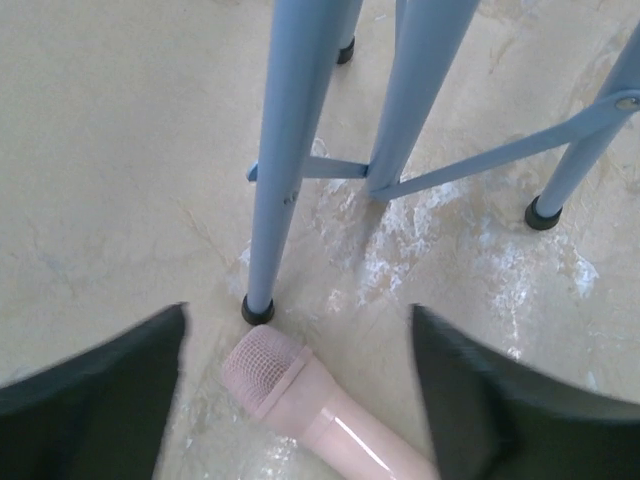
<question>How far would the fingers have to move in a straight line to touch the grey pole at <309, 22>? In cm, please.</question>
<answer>Distance is 9.6 centimetres.</answer>
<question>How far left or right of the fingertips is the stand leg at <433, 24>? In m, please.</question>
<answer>Roughly 0.041 metres to the right.</answer>
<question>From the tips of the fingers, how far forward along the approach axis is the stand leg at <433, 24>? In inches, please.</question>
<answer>About 2.0 inches, forward only.</answer>
